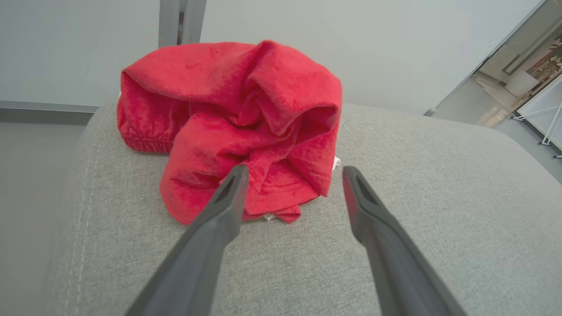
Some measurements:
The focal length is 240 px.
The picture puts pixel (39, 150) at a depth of 49.7 centimeters.
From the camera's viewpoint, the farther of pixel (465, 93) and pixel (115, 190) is pixel (465, 93).
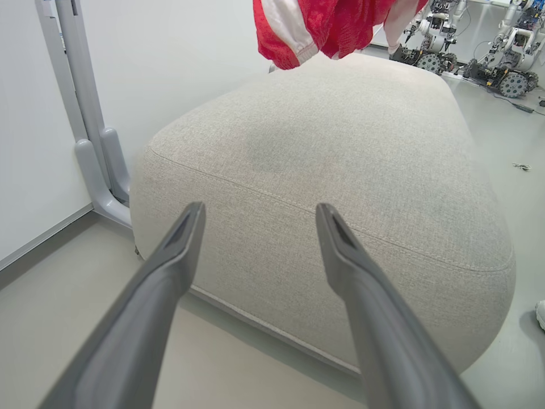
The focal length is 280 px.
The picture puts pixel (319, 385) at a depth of 49.2 centimeters.
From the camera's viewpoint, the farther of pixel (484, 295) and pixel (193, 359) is pixel (193, 359).
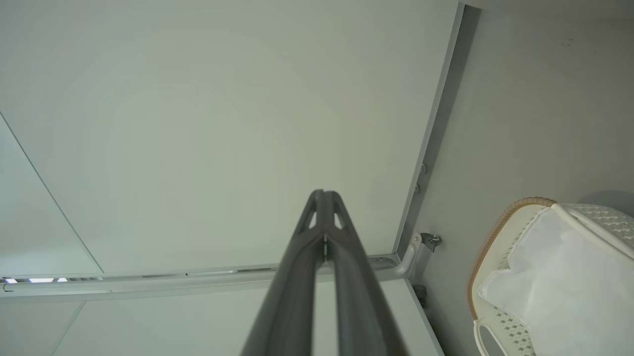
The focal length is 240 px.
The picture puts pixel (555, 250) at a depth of 39.6 centimeters.
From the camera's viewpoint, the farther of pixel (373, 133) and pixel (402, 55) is pixel (373, 133).
